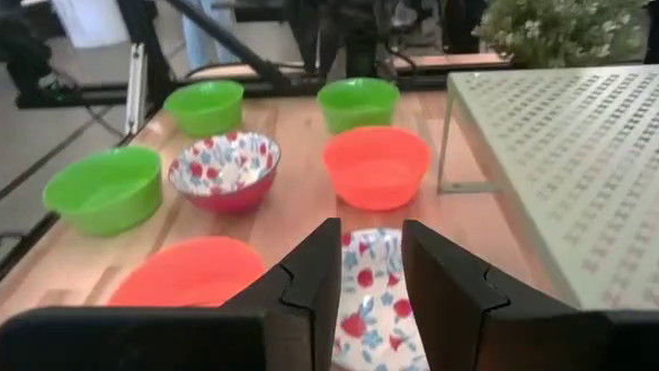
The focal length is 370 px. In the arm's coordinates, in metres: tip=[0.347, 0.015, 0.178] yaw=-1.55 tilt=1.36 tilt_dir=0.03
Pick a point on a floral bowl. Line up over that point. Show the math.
Floral bowl: pixel (371, 303)
Spot straight below the gripper: (372, 336)
Offset right in the image ~ 0.007 m
Offset up in the image ~ 0.106 m
Image right, in the arm's axes = (cos(yaw), sin(yaw)) = (cos(-1.55), sin(-1.55)) = (0.021, -1.000)
Image up, in the arm's axes = (-sin(yaw), cos(yaw)) = (1.000, 0.021)
Move = offset right * image right + offset up * image up = 0.007 * (0.021, -1.000) + 0.106 * (1.000, 0.021) = (0.106, -0.005) m
Goal = tip + move = (0.347, 0.015) + (0.106, -0.005) = (0.453, 0.010) m
Distance to move = sqrt(0.106**2 + (-0.005)**2) = 0.106 m
Lined up before moving (within 0.02 m)? 0.106 >= 0.02, so no
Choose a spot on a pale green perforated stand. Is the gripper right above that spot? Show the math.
Pale green perforated stand: pixel (584, 168)
Spot straight below the gripper: (372, 336)
Offset right in the image ~ 0.133 m
Offset up in the image ~ 0.097 m
Image right, in the arm's axes = (cos(yaw), sin(yaw)) = (cos(-1.55), sin(-1.55)) = (0.021, -1.000)
Image up, in the arm's axes = (-sin(yaw), cos(yaw)) = (1.000, 0.021)
Move = offset right * image right + offset up * image up = 0.133 * (0.021, -1.000) + 0.097 * (1.000, 0.021) = (0.100, -0.131) m
Goal = tip + move = (0.347, 0.015) + (0.100, -0.131) = (0.447, -0.116) m
Distance to move = sqrt(0.100**2 + (-0.131)**2) = 0.165 m
Lined up (within 0.02 m)? 0.165 >= 0.02, so no
